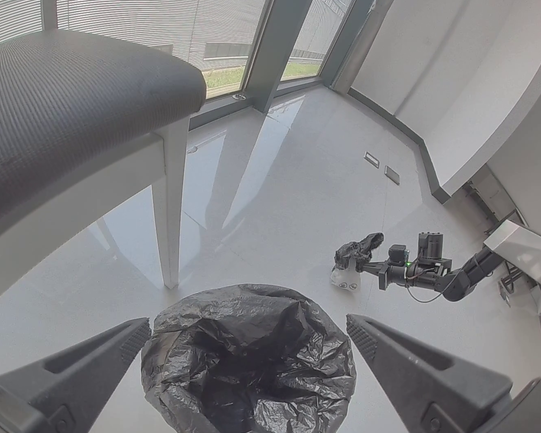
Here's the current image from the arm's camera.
Give the depth of pixel (346, 96) relative to the camera. No need to be exact.
Roughly 224 cm.
What distance separates pixel (337, 69) from the camera? No need to be exact.
Roughly 200 cm.
How far into the scene is pixel (181, 391), counting from the camera? No need to be exact.
Roughly 16 cm.
Estimate the true distance between pixel (364, 209) and pixel (373, 268). No need to be exact.
Roughly 46 cm.
Can you tell how far pixel (364, 209) is from the camera? No need to be exact.
Roughly 91 cm.
Which of pixel (304, 101) and pixel (373, 268) is at the greater distance from the camera?
Pixel (304, 101).
